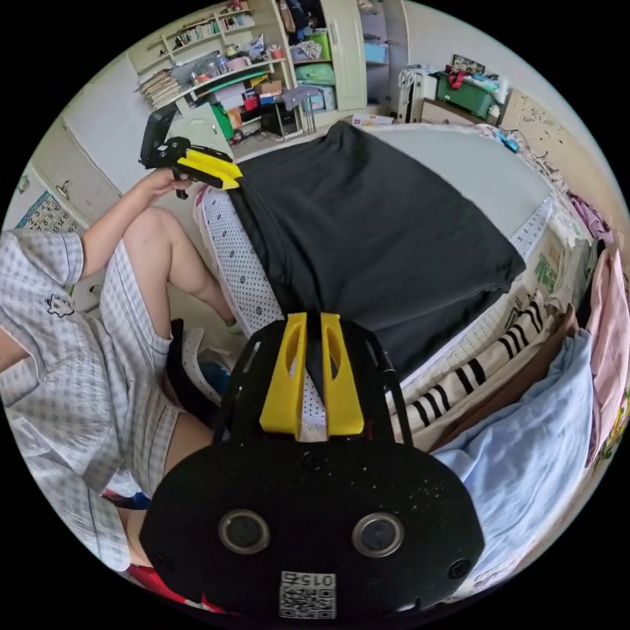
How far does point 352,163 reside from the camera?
0.736ft

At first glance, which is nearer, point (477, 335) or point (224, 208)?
point (477, 335)

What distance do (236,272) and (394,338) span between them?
0.724 ft

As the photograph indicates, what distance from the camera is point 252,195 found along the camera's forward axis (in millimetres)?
234

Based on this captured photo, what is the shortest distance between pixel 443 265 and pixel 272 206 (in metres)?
0.227

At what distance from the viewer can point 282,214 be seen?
214mm

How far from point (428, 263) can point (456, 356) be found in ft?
0.373

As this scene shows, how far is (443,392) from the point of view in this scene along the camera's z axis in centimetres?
16.5

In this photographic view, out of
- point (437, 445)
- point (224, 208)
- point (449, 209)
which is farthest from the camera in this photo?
point (224, 208)

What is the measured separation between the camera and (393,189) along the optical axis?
0.206 m

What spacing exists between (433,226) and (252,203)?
25.0 centimetres

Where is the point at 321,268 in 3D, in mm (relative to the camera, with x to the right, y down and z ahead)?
(9, -53, 186)

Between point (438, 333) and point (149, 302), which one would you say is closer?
point (438, 333)

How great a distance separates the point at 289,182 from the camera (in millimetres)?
239

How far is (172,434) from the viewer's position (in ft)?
0.841

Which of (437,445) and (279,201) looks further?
(279,201)

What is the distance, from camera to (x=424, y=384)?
17.7cm

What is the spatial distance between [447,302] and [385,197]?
0.155 m

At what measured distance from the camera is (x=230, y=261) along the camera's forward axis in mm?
256

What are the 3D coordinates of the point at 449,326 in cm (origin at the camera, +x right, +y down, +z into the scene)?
(15.3, 0.7, 17.8)

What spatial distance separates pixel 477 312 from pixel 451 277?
0.203 feet

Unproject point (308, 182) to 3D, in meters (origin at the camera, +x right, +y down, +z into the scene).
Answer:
(-0.008, -0.202, 0.230)

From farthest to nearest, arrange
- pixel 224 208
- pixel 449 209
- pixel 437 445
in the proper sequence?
pixel 224 208
pixel 449 209
pixel 437 445
